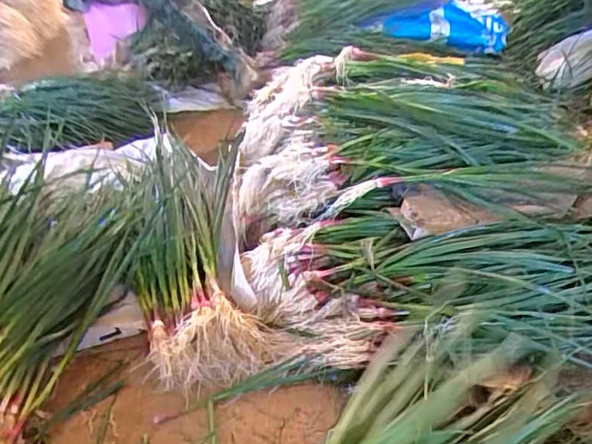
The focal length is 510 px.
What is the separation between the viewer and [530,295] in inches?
26.40

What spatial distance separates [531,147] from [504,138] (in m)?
0.053

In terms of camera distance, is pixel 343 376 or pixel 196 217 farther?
pixel 196 217

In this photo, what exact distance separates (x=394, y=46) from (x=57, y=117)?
856 mm

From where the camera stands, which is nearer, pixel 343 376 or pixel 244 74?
pixel 343 376

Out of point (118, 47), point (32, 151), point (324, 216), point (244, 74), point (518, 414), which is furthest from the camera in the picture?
point (118, 47)

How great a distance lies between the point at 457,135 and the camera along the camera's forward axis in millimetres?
854

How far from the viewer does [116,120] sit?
1376 mm

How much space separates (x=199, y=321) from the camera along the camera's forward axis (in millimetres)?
728

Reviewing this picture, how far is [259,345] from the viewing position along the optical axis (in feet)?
2.443

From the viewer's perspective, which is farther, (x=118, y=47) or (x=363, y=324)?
(x=118, y=47)

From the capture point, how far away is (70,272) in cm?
83.6

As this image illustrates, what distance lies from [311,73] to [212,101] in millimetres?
620

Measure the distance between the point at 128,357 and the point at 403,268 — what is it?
0.450 m

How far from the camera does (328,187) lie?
820mm

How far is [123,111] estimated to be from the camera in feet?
4.490

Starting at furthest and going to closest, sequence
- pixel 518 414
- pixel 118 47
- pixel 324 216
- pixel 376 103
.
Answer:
pixel 118 47
pixel 376 103
pixel 324 216
pixel 518 414

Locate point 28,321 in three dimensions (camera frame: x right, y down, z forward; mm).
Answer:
(-390, 150, 796)

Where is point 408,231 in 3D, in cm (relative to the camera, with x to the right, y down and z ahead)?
(17.2, 1.4, 75.1)

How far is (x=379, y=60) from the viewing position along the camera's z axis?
41.71 inches

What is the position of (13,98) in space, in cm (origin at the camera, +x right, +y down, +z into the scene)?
(-70.9, -31.0, 141.8)

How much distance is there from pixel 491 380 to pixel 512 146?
439 millimetres

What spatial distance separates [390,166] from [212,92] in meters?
0.931
